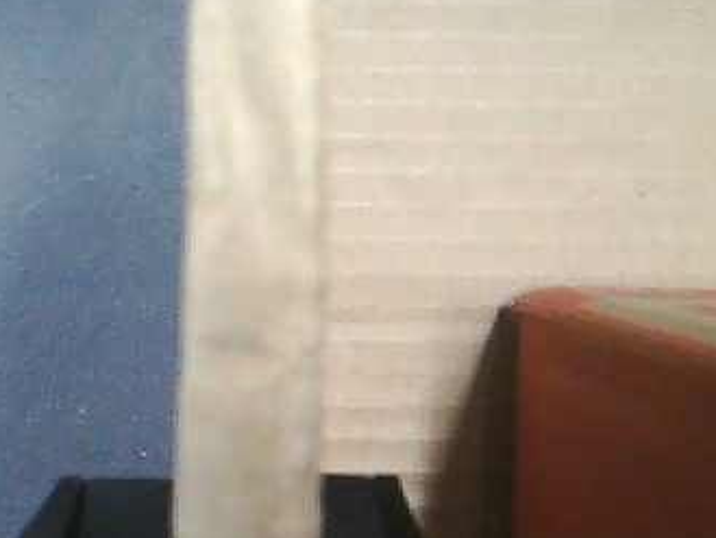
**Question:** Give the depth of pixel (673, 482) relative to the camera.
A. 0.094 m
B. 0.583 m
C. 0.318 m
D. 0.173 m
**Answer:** D

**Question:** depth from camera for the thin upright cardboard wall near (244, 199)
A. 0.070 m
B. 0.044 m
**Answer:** A

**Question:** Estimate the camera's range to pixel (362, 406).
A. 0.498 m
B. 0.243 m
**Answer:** B

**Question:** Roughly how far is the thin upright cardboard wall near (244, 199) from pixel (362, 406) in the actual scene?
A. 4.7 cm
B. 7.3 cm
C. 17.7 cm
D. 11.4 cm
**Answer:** C

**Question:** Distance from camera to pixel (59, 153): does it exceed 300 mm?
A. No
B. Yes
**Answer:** B

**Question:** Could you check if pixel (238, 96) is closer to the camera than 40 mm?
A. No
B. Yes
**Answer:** A

